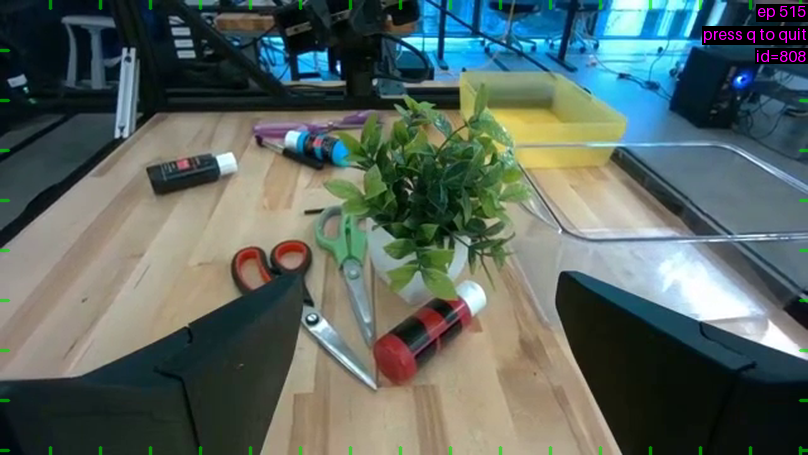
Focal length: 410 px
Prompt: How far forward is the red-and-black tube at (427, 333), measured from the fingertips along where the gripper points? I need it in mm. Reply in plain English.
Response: About 150 millimetres.

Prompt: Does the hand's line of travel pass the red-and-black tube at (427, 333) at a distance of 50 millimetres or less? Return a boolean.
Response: false

